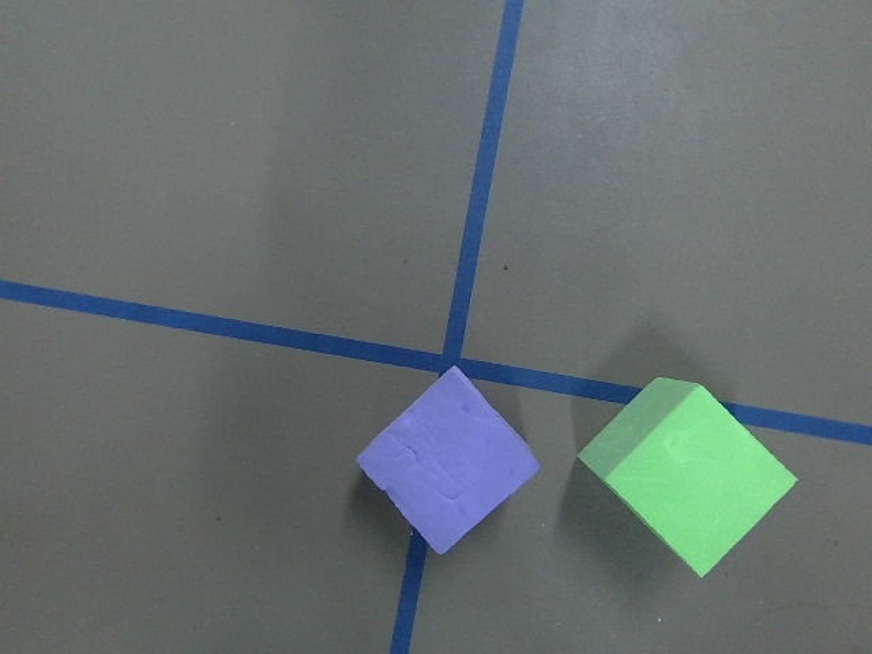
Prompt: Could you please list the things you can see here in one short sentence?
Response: There is a purple cube and a green cube on a grey surface marked with blue lines.

Prompt: How far should the jaws open to grab the green cube seen at (684, 473)?
Response: 0.081 metres

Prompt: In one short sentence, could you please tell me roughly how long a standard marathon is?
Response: A standard marathon is about 42.2 kilometres long.

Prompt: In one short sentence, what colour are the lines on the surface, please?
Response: The lines are blue.

Prompt: Along the viewing direction, how far away is the purple cube seen at (448, 462)?
Response: 0.281 metres

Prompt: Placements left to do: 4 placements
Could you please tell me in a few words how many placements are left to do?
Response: 4 placements left

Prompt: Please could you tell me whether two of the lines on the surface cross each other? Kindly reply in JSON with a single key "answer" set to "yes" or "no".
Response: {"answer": "yes"}

